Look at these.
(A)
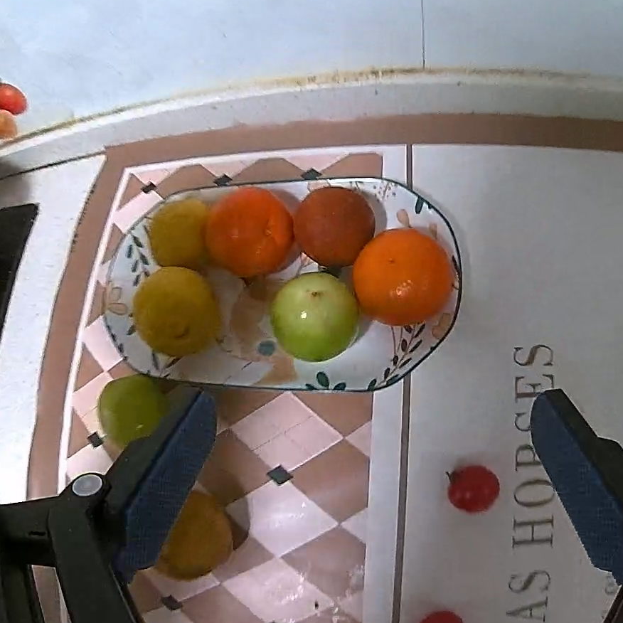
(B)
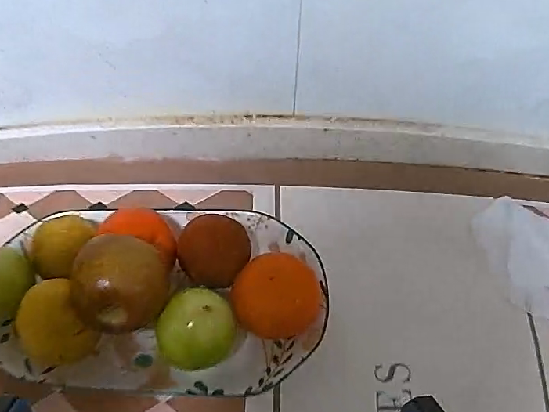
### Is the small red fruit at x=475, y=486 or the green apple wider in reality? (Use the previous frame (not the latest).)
The green apple.

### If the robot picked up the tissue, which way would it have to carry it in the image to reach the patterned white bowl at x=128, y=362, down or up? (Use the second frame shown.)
Down.

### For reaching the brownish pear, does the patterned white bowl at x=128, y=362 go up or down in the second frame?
Up.

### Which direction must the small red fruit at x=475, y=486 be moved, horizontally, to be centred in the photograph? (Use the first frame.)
Left.

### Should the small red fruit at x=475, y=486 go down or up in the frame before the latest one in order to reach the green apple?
Up.

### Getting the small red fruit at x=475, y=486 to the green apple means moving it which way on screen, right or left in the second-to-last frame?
Left.

